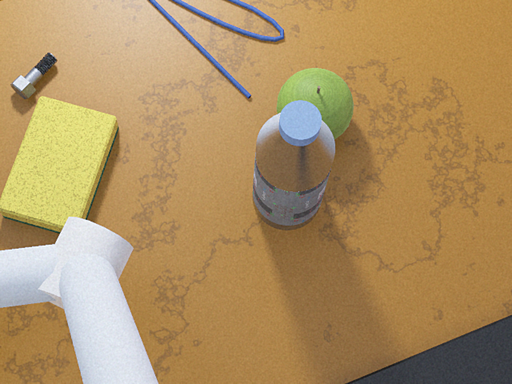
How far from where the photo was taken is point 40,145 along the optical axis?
864 mm

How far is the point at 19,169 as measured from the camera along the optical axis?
85.7 centimetres

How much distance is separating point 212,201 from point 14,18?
0.255 m

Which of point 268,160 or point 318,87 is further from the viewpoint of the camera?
point 318,87

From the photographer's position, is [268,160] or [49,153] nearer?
[268,160]

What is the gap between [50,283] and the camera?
2.386 ft

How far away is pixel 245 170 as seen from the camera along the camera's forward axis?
0.889 m

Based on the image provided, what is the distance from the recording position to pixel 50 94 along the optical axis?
90.6 cm

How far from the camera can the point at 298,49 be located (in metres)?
0.928

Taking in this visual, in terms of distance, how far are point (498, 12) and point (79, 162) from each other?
0.414 metres

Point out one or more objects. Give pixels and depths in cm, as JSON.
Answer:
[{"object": "bolt", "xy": [33, 77], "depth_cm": 89.5}, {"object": "bottle", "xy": [292, 166], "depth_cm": 74.3}]

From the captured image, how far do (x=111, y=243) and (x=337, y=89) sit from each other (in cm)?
24.2

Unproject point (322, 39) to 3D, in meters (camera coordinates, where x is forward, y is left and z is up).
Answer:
(0.931, -0.062, 0.141)

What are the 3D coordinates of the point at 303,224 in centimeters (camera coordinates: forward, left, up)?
(86.7, -4.1, -2.8)

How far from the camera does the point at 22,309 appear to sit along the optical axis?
84.4cm

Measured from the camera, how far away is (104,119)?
87.3 centimetres

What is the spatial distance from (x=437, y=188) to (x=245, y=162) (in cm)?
17.1

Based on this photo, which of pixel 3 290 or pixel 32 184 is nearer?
pixel 3 290
